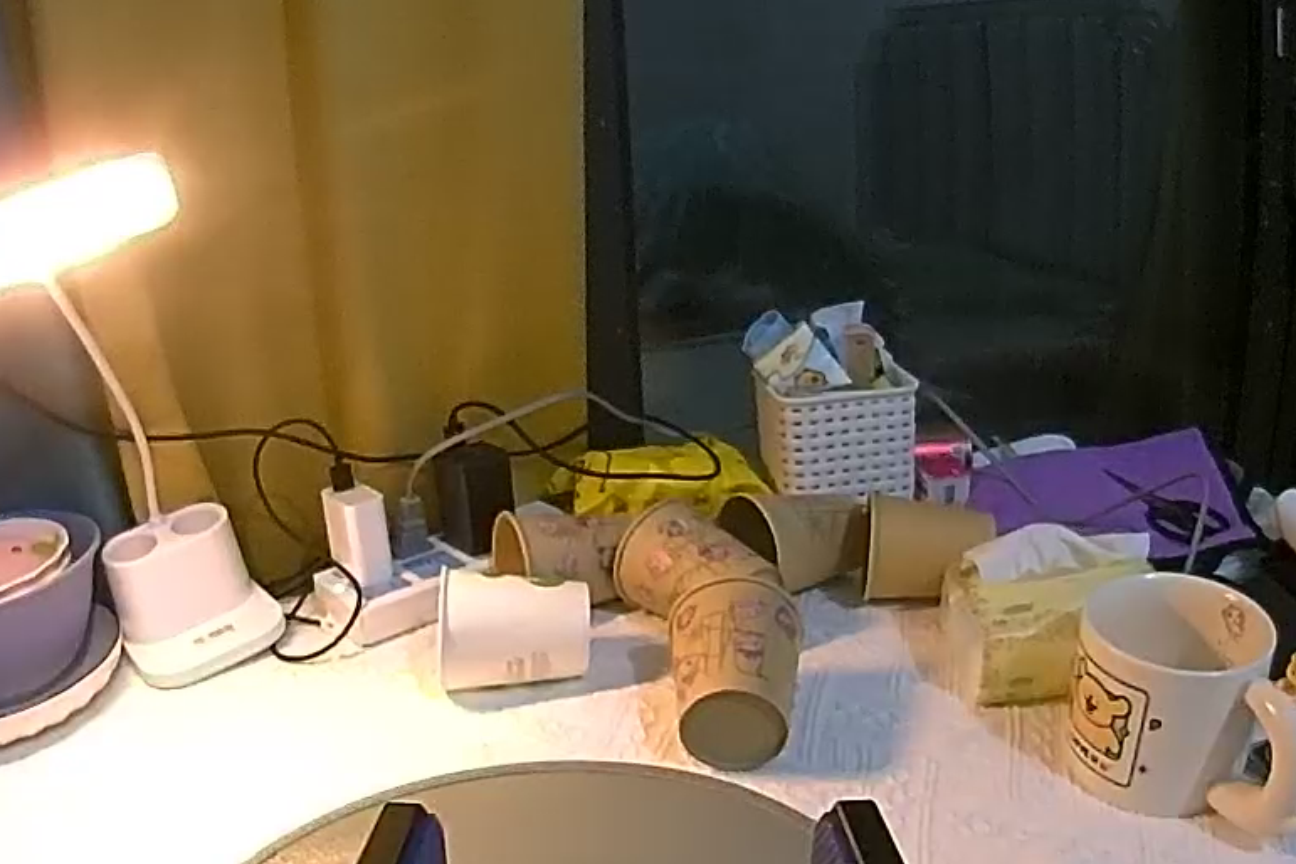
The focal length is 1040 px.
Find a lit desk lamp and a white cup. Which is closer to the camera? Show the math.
Lit desk lamp: pixel (37, 259), depth ≈ 43.4 cm
White cup: pixel (516, 629), depth ≈ 56.1 cm
Compare the depths: 43.4 < 56.1
Closer to the camera: lit desk lamp
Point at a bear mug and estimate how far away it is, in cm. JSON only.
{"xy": [1172, 693], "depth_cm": 40.5}
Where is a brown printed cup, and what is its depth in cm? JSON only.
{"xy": [735, 671], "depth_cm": 48.8}
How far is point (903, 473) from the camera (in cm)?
70.2
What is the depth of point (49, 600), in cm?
54.0
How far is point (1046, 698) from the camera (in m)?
0.526
